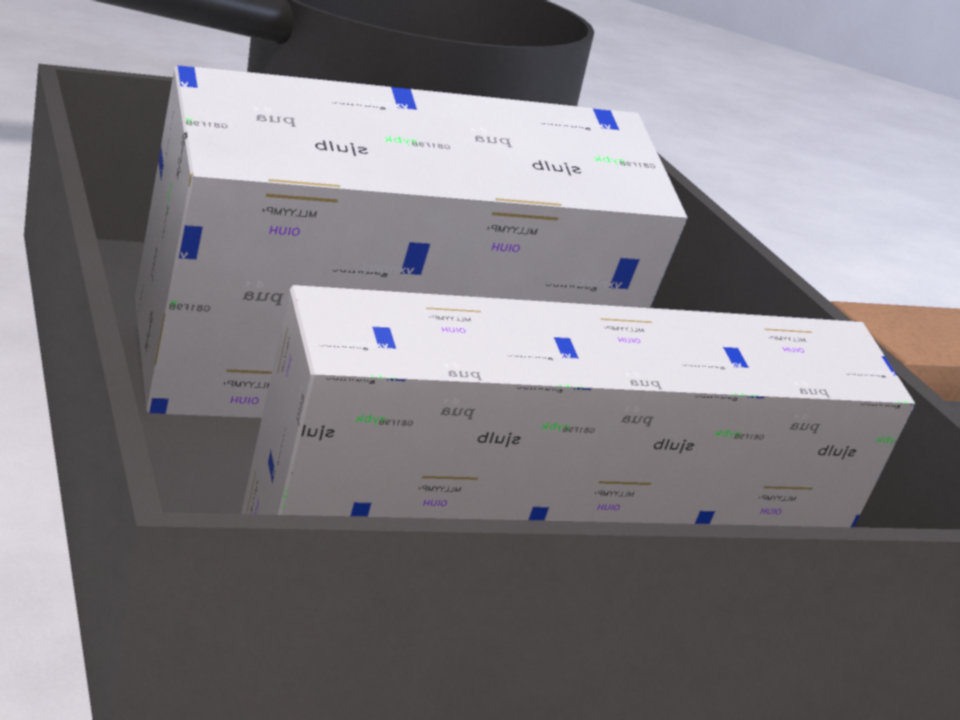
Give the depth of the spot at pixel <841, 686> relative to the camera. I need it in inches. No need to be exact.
18
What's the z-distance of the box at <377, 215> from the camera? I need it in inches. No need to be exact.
22
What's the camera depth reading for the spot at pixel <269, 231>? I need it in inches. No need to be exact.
22
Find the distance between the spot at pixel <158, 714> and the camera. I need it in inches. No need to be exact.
16
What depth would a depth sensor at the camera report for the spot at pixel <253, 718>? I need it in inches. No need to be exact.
17
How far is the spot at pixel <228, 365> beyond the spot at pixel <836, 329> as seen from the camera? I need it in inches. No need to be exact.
3
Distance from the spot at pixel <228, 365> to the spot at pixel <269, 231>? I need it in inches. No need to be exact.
2
